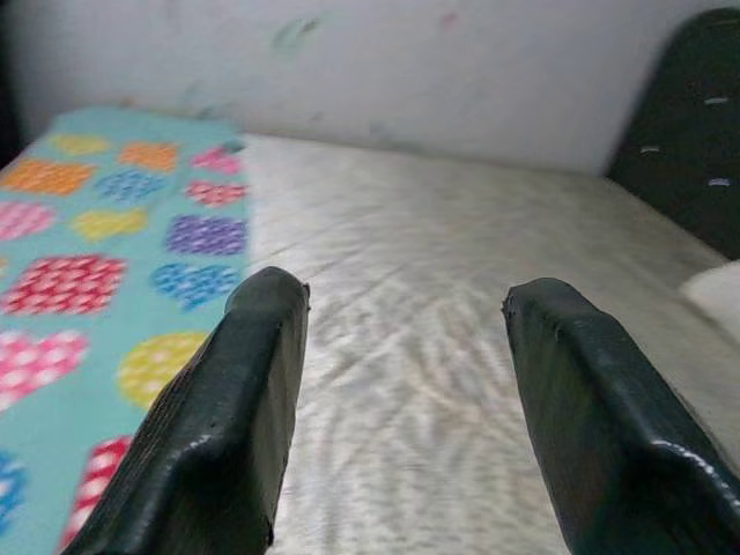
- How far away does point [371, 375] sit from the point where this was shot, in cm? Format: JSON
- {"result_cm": 65.3}
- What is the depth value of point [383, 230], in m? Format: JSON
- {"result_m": 1.015}
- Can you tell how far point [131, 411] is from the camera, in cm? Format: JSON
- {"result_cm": 53.5}
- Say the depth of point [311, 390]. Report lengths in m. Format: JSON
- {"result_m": 0.613}
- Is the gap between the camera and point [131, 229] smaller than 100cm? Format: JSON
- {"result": true}
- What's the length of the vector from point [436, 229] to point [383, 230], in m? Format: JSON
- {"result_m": 0.133}
